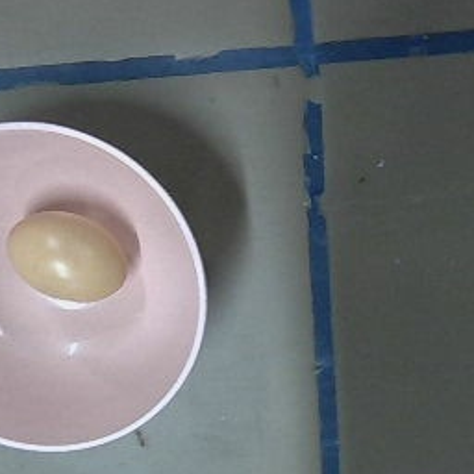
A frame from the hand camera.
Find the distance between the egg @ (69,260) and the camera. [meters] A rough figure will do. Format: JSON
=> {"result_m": 0.40}
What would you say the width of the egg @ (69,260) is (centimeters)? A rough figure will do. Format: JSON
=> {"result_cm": 6}
